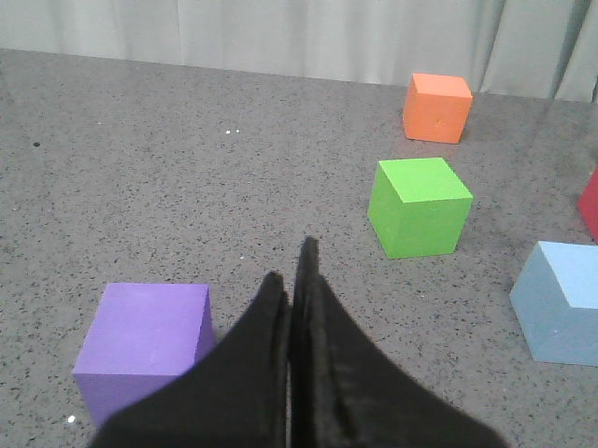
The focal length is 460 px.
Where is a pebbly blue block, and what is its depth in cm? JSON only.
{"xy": [555, 289], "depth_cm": 30.2}
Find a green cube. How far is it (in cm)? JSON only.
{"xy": [420, 203], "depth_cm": 35.6}
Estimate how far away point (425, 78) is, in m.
0.548
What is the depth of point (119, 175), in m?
0.459
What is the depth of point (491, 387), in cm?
30.3
